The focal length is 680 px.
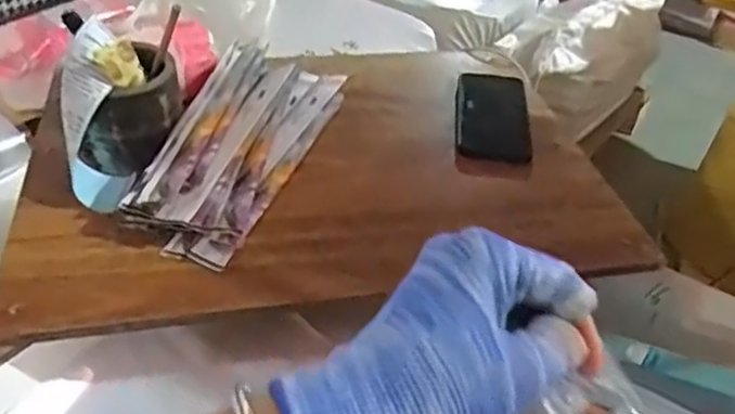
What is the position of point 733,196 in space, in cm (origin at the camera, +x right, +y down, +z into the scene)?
(77.4, -2.2, 143.9)

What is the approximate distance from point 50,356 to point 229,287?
6.07 inches

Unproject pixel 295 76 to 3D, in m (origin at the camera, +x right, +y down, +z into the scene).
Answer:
(-0.082, -0.148, 0.771)

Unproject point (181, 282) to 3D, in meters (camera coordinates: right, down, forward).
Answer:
(-0.149, 0.060, 0.546)

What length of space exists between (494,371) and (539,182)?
0.46 m

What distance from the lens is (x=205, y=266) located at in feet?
1.83

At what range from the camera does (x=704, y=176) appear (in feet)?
4.88

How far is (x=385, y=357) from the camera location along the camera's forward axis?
24.4 centimetres

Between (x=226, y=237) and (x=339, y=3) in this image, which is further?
(x=339, y=3)

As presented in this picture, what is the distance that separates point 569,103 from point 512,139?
910 mm

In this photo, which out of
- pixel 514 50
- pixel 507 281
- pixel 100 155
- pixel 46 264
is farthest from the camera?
pixel 514 50

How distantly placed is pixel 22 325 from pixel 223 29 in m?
0.87

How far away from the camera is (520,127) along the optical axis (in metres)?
0.74

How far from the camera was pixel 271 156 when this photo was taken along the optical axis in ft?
2.14

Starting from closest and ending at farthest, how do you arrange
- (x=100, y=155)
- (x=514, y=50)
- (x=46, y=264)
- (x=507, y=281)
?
(x=507, y=281)
(x=46, y=264)
(x=100, y=155)
(x=514, y=50)

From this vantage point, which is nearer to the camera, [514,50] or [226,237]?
[226,237]

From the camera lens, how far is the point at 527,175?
2.261 feet

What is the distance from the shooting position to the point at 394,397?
240 mm

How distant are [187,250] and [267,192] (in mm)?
94

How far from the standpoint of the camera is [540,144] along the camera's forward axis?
2.376ft

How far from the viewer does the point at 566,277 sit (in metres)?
0.27

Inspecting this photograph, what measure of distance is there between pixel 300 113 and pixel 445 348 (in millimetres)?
511

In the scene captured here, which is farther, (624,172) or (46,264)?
(624,172)
